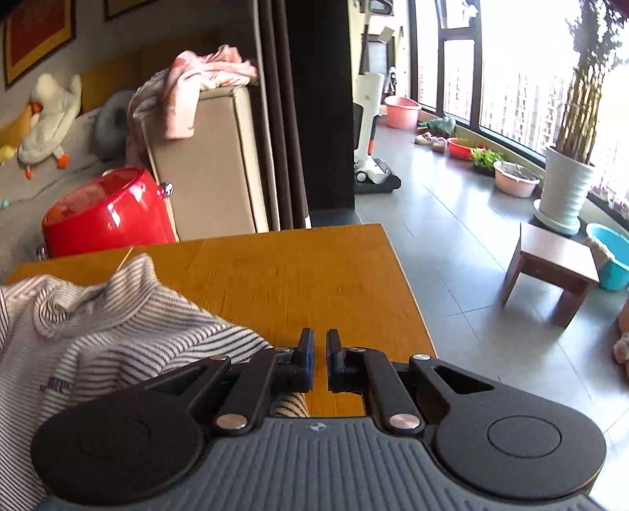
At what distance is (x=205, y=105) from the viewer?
1.763ft

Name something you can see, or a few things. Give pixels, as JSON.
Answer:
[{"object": "striped garment", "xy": [98, 338]}]

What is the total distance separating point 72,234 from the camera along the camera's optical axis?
12.79 inches

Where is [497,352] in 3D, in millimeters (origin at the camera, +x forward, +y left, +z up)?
(749, -550, -262)

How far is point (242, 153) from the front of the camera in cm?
63.0

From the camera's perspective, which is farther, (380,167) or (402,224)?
(380,167)

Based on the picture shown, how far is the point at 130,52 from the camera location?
3.013 ft

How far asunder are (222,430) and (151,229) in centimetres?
46.9

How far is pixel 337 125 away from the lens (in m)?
1.102

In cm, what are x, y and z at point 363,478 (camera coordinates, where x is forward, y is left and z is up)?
(4.1, -0.8, -3.7)

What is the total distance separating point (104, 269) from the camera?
25.2cm

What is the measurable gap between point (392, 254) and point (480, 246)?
1127 millimetres

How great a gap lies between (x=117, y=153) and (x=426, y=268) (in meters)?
1.365

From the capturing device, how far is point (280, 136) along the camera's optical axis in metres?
0.800

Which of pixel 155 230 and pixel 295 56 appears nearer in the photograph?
pixel 155 230

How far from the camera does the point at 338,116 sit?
1.081 metres

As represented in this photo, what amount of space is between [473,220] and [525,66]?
4.815 feet

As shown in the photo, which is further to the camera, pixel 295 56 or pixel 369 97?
pixel 369 97
